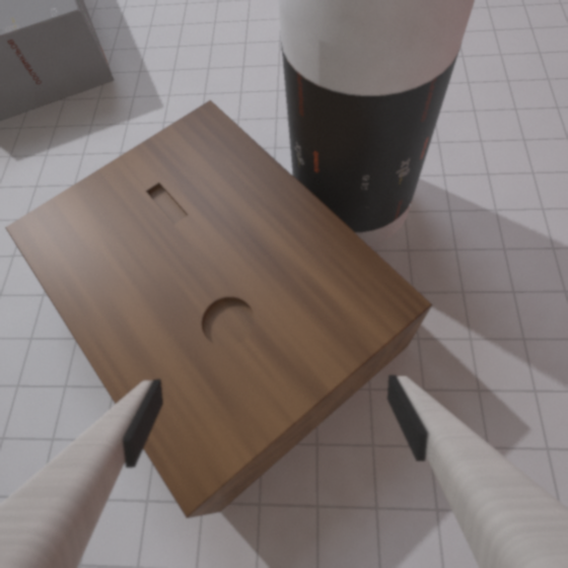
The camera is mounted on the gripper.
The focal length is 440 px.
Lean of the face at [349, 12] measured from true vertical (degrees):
29
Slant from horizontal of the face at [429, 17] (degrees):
61
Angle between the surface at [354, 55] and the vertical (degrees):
0
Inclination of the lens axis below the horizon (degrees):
64
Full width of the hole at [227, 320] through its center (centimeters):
2
